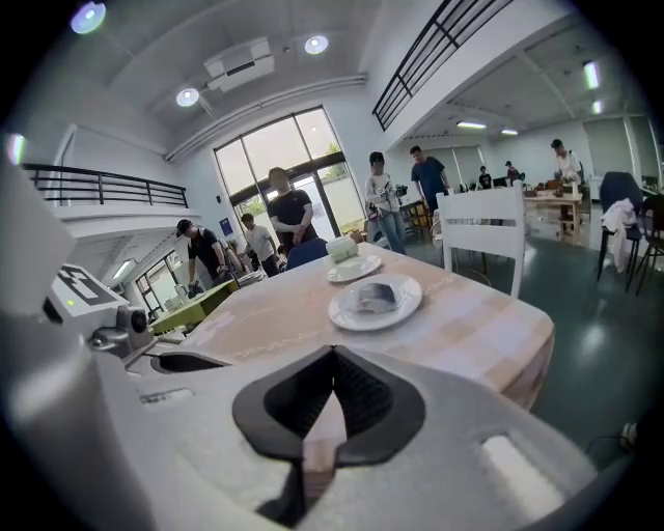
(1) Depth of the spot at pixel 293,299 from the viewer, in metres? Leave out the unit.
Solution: 0.37
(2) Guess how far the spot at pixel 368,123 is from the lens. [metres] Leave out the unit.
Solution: 3.35
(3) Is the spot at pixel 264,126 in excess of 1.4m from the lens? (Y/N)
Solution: Y
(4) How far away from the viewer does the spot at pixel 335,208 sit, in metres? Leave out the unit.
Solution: 4.05
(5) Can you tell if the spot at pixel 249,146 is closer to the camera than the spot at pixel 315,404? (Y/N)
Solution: N
